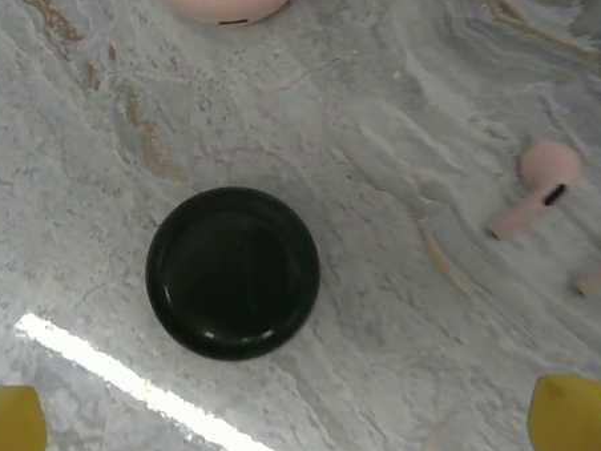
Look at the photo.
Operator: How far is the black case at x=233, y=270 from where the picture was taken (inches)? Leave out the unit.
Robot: 6
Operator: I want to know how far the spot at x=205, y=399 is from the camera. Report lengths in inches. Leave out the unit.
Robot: 6
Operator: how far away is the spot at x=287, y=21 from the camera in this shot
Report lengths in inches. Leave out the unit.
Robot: 6
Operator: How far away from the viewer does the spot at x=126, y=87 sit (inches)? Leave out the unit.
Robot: 6
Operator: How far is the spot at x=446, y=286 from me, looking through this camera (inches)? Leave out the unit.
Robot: 6
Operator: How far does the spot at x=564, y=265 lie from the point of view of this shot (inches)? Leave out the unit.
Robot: 6
